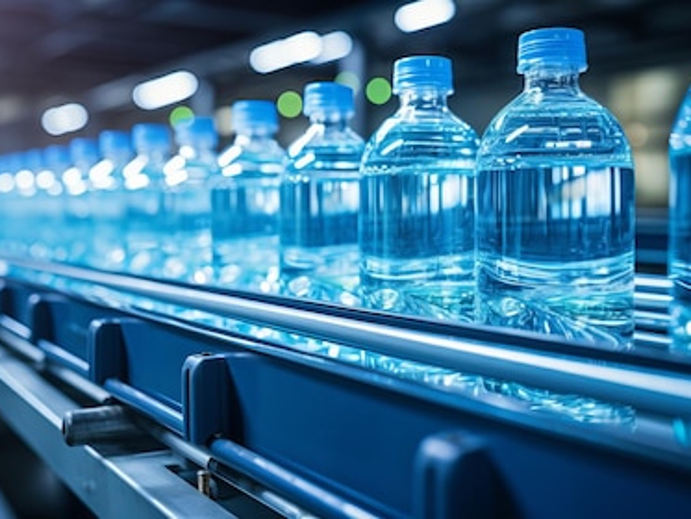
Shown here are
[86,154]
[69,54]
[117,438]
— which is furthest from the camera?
[69,54]

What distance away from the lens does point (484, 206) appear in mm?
896

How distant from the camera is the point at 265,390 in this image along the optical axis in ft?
2.51

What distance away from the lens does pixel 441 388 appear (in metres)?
0.57

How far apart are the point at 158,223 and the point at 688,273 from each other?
4.67 feet

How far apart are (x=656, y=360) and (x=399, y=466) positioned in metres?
0.19

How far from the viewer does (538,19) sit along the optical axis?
5771 millimetres

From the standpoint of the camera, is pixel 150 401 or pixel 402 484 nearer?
pixel 402 484

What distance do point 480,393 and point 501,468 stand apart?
0.06 meters

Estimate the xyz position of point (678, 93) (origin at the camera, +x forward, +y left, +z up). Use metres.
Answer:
(5.59, -2.21, 1.10)

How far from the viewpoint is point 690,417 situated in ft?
1.53

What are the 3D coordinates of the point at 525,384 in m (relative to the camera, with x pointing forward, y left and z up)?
(0.56, -0.12, -0.08)

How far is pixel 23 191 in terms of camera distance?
10.4 ft

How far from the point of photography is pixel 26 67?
6.15 metres

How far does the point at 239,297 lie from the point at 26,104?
922 centimetres

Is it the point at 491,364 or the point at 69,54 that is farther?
the point at 69,54

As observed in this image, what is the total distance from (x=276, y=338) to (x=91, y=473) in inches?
15.1

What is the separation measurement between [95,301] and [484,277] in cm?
61

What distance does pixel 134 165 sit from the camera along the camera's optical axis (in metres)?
2.09

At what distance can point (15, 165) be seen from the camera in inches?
134

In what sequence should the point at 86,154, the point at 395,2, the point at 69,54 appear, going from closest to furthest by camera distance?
the point at 86,154 → the point at 395,2 → the point at 69,54

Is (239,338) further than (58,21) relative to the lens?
No

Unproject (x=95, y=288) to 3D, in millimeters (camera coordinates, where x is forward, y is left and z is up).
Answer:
(1336, 396, -46)
